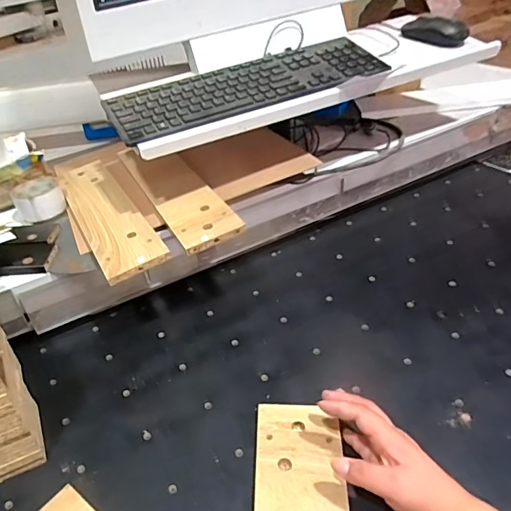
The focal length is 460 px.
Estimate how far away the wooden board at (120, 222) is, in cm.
73.8
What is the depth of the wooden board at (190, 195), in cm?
75.0
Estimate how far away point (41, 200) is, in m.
0.766
